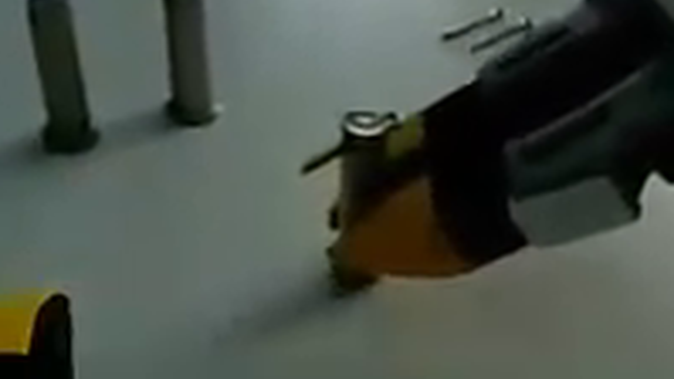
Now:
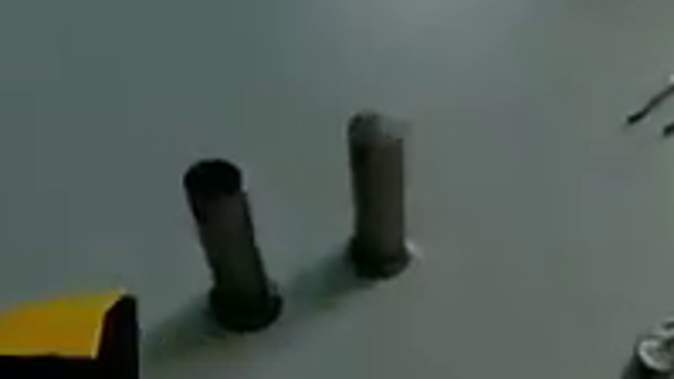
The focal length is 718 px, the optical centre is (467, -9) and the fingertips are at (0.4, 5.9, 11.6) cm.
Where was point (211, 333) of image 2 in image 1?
[40, 162]
